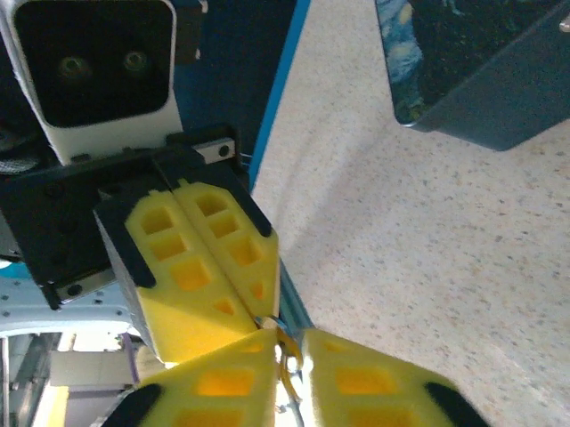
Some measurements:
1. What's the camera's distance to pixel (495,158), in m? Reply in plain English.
Looks like 0.210 meters.
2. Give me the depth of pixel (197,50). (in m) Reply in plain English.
The camera is 0.127 meters from pixel (197,50).
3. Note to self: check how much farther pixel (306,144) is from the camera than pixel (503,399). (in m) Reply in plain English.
I'd say 0.279 meters.
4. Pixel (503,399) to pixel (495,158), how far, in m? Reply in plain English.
About 0.136 meters, straight-line.
